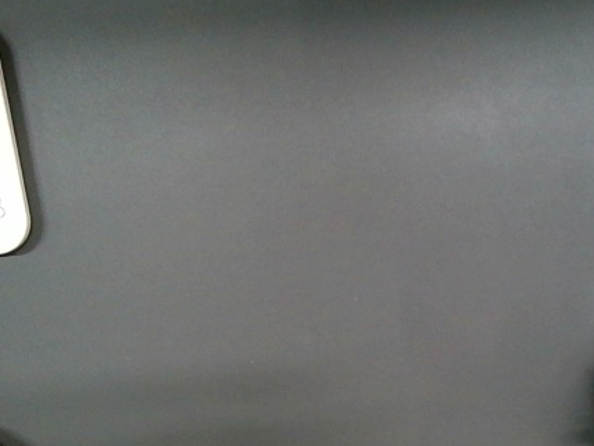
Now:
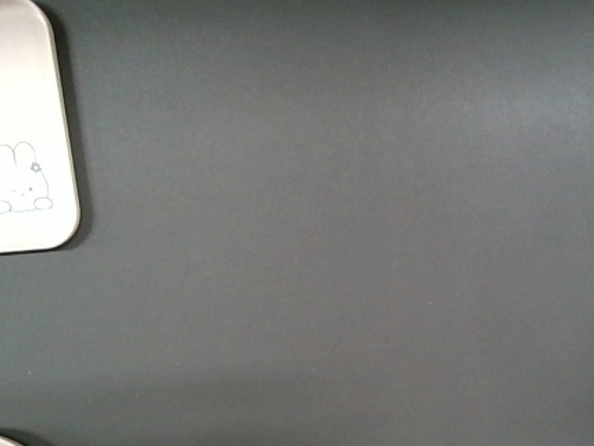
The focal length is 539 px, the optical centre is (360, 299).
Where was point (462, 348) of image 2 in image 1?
[388, 339]
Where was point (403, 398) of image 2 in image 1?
[335, 386]
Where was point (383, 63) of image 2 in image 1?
[307, 78]
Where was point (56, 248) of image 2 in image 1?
[9, 253]
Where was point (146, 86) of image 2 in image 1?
[88, 102]
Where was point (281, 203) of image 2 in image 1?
[216, 209]
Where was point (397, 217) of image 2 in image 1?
[324, 220]
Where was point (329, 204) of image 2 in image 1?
[261, 209]
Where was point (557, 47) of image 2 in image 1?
[465, 62]
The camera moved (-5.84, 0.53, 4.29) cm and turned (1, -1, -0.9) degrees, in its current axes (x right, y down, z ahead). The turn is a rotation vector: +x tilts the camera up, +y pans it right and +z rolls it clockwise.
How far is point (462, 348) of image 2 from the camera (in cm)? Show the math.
In image 1: (388, 339)
Lens distortion: small
With the camera's turn undone = (388, 339) rotated by (-1, 1, 0.9) degrees = (397, 349)
Parallax in x = 397 − 462 = -65 px
Pixels from centre = 397 − 360 = 37 px
Depth = (focal length × move right − pixels from centre × move ahead) ÷ parallax = (539 × (-5.84) − 37 × 4.29) ÷ (-65) = (-3147.76 − 158.73) ÷ (-65) = -3306.49 ÷ (-65) = 50.9 cm
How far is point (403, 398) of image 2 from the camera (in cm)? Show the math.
In image 1: (335, 386)
Lens distortion: small
With the camera's turn undone = (335, 386) rotated by (-1, 1, 0.9) degrees = (343, 395)
Parallax in x = 343 − 403 = -60 px
Pixels from centre = 343 − 360 = -17 px
Depth = (focal length × move right − pixels from centre × move ahead) ÷ parallax = (539 × (-5.84) − (-17) × 4.29) ÷ (-60) = (-3147.76 − (-72.93)) ÷ (-60) = -3074.83 ÷ (-60) = 51.2 cm
